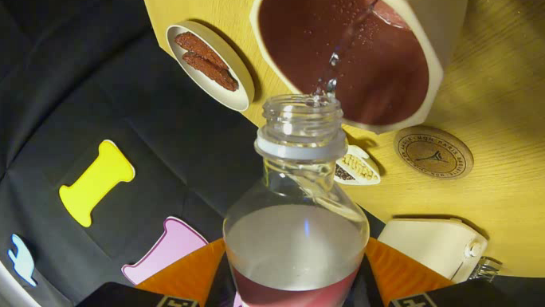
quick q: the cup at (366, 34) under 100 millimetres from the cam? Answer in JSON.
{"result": false}
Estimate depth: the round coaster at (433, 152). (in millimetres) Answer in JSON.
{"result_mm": 257}
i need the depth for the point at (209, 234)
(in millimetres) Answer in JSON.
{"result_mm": 651}
